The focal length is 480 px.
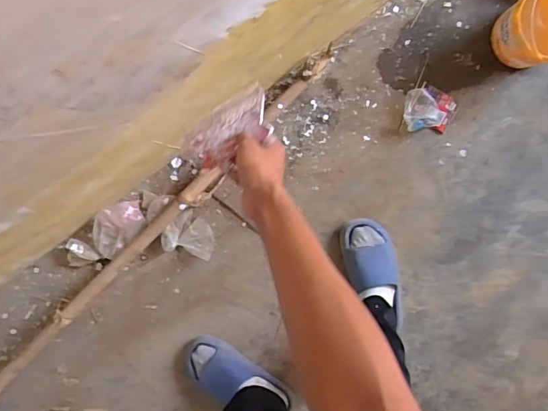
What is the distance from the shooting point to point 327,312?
0.390m

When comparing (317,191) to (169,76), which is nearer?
(169,76)

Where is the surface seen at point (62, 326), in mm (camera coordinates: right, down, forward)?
(-473, 273, 1148)

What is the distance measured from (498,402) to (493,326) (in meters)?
0.203

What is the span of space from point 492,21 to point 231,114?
746 mm

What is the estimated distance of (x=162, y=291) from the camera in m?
1.209

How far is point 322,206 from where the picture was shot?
3.730ft

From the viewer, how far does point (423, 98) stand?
3.534 feet

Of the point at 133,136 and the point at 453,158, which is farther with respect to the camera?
the point at 453,158

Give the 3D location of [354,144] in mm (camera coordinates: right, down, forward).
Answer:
(190, -144, 1120)

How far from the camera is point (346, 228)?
112.3 cm

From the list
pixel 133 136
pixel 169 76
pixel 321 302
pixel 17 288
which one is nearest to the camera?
pixel 321 302

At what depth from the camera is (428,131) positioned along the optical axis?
1093 mm

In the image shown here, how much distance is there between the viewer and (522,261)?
1118 millimetres

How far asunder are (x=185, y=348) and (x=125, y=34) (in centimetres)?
93.8

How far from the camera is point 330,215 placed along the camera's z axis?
113.5 cm

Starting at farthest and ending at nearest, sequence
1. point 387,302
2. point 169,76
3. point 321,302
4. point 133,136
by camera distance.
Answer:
point 387,302 → point 133,136 → point 169,76 → point 321,302

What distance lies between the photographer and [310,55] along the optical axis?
103.1cm

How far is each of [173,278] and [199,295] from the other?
0.248 feet

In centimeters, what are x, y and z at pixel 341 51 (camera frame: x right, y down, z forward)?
(15.5, -35.3, 108.3)

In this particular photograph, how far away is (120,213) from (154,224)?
7.8 centimetres

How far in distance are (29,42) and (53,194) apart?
413mm
